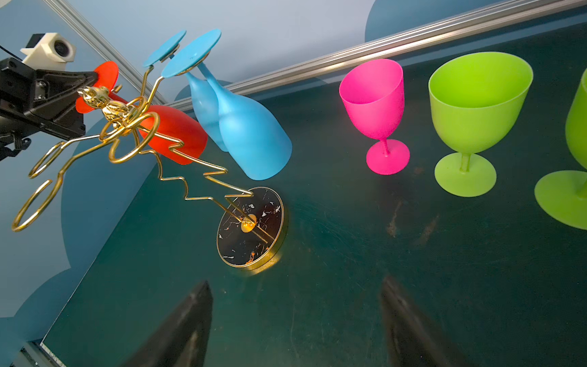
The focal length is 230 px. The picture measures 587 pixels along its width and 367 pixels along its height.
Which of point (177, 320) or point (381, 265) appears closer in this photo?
point (177, 320)

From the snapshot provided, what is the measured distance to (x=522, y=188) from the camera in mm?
310

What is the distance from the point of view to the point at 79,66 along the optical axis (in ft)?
2.172

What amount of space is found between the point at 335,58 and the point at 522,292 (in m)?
0.491

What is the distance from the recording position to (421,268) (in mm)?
318

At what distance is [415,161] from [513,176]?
0.123 m

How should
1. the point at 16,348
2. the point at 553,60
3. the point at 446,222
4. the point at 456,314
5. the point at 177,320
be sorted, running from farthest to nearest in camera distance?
the point at 16,348 > the point at 553,60 > the point at 446,222 > the point at 456,314 > the point at 177,320

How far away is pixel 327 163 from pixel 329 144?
50 millimetres

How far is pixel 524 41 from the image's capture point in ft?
1.371

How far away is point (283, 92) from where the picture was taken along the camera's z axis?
0.671 metres

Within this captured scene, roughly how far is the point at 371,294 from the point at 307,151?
0.963ft

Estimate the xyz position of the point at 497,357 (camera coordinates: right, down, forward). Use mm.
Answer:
(208, 164, 254)

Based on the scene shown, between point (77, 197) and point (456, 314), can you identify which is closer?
point (456, 314)

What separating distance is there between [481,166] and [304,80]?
1.471 feet

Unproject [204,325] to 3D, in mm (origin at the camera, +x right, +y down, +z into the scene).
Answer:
(-35, 51, 94)

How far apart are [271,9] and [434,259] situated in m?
0.562

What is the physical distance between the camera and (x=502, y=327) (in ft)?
0.861

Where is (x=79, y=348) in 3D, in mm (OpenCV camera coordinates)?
(-459, 328, 524)

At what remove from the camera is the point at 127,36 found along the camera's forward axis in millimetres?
651

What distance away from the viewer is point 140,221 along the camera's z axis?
2.196ft

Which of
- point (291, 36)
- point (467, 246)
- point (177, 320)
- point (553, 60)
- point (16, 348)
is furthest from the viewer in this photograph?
point (16, 348)

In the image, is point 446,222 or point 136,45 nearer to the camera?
point 446,222

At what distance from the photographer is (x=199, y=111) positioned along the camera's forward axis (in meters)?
0.348
